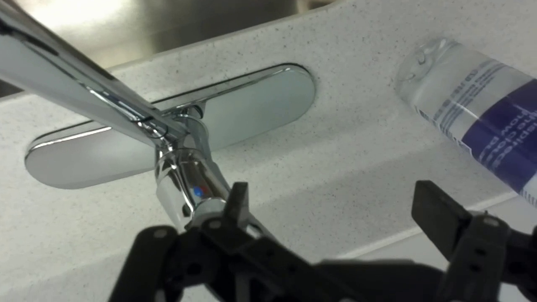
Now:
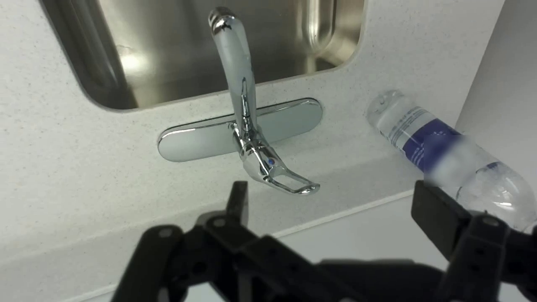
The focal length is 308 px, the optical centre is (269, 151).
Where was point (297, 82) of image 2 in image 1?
[260, 35]
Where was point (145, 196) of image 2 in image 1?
[46, 239]
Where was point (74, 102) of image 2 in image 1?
out of view
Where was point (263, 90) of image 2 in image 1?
[197, 56]
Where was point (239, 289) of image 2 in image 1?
on the gripper
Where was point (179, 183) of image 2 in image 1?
[96, 216]
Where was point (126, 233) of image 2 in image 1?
[34, 291]
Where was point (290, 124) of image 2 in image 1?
[260, 112]
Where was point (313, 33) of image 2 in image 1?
out of view
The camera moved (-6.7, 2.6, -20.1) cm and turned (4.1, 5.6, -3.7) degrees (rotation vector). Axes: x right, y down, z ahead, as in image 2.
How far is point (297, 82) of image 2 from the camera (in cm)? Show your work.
In image 1: (260, 35)
Lens distortion: small
With the camera's turn undone = (260, 35) rotated by (-4.1, -5.6, 3.7) degrees = (237, 58)
Parallax in x = 237 − 297 = -60 px
Pixels from centre = 237 − 269 = -32 px
Depth = (focal length × move right − pixels from centre × move ahead) / parallax = (308 × (-6.7) − (-32) × (-20.1)) / (-60) = (-2063.6 − 643.2) / (-60) = -2706.8 / (-60) = 45.1 cm
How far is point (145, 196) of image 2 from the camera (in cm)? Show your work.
In image 1: (46, 239)
Lens distortion: small
With the camera's turn undone = (46, 239) rotated by (-4.1, -5.6, 3.7) degrees = (-16, 255)
Parallax in x = -16 − 145 = -161 px
Pixels from centre = -16 − 269 = -285 px
Depth = (focal length × move right − pixels from centre × move ahead) / parallax = (308 × (-6.7) − (-285) × (-20.1)) / (-161) = (-2063.6 − 5728.5) / (-161) = -7792.1 / (-161) = 48.4 cm
